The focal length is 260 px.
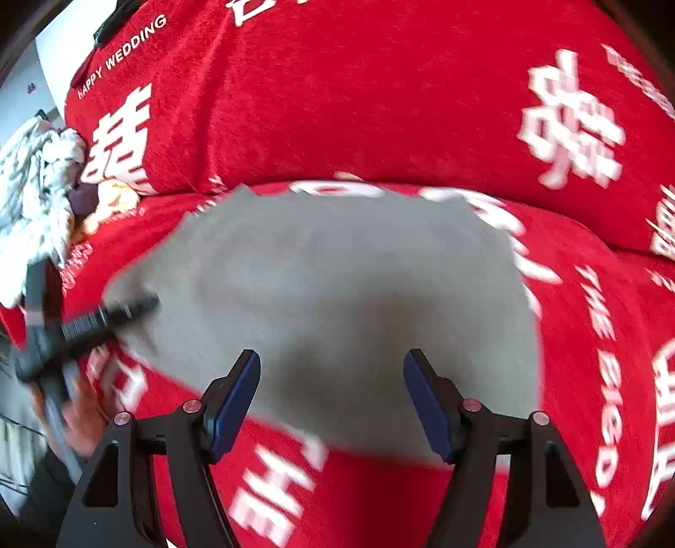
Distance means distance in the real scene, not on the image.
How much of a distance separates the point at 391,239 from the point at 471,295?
105mm

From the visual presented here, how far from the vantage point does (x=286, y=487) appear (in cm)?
13.7

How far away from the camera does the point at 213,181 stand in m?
0.435

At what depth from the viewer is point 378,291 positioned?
0.721 feet

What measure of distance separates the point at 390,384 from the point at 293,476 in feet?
0.311

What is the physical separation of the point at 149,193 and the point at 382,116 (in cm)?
53.9

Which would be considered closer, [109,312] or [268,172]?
[109,312]

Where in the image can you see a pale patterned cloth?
(38, 181)

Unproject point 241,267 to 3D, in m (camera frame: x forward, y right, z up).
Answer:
(0.268, -0.096, 0.022)

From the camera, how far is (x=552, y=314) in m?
0.181

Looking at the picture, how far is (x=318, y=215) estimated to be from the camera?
313 millimetres

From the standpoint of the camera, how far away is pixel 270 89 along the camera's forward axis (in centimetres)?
27.6

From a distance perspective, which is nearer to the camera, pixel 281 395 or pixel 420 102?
pixel 281 395

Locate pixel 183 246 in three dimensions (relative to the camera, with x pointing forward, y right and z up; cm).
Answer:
(31.0, -20.1, 5.6)

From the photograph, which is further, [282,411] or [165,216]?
[165,216]

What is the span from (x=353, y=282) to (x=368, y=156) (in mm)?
199

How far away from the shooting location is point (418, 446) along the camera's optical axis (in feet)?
0.457

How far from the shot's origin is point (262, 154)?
0.358 metres
